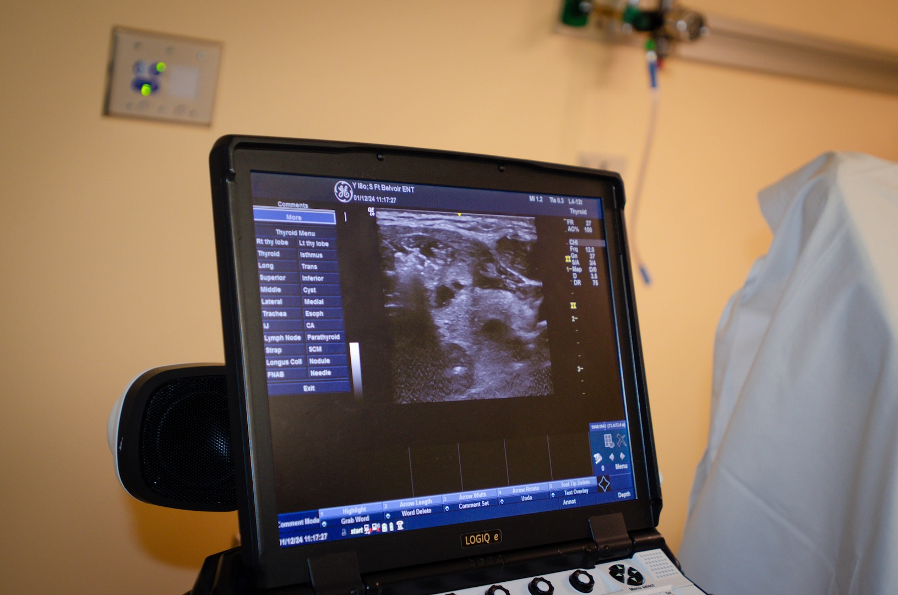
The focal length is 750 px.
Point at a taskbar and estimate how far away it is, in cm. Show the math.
Position in the image: (450, 509)
Opposite edges: (280, 531), (630, 485)
Size in the image = sqrt((630 - 280)^2 + (531 - 485)^2) = 353 px
Actual size: about 23.6 cm
Depth = focal length * actual size / size in the image = 750 * 23.6 / 353 = 50.1 cm
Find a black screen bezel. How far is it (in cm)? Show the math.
Position in the image: (253, 378)
Opposite edges: (235, 136), (548, 543)
Size in the image = sqrt((548 - 235)^2 + (543 - 136)^2) = 513 px
Actual size: about 34.0 cm
Depth = focal length * actual size / size in the image = 750 * 34.0 / 513 = 49.7 cm
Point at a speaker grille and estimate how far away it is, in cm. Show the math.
Position in the image: (189, 441)
Opposite edges: (185, 378), (192, 502)
Size in the image = sqrt((192 - 185)^2 + (502 - 378)^2) = 124 px
Actual size: about 8.5 cm
Depth = focal length * actual size / size in the image = 750 * 8.5 / 124 = 51.4 cm
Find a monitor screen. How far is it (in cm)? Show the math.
Position in the image: (434, 355)
Opposite edges: (256, 250), (630, 465)
Size in the image = sqrt((630 - 256)^2 + (465 - 250)^2) = 431 px
Actual size: about 30.1 cm
Depth = focal length * actual size / size in the image = 750 * 30.1 / 431 = 52.4 cm
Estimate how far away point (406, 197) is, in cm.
53.7
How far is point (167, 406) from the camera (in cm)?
49.8
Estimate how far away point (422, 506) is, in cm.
49.3
